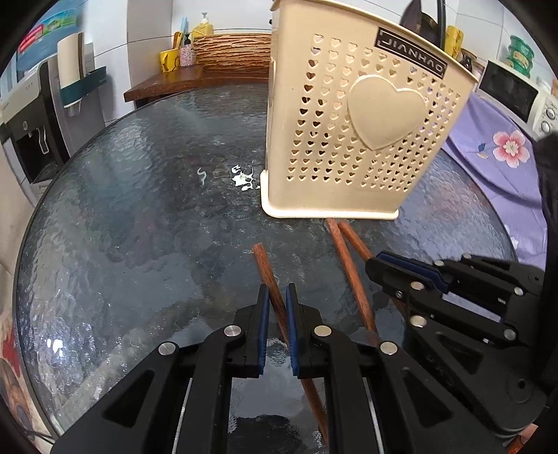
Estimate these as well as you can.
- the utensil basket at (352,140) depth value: 11.9 cm
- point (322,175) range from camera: 14.4 cm
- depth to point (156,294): 12.1 cm
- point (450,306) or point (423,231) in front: point (450,306)
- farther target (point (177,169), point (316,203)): point (177,169)
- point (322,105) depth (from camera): 9.8 cm
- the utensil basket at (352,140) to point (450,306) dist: 11.0 cm
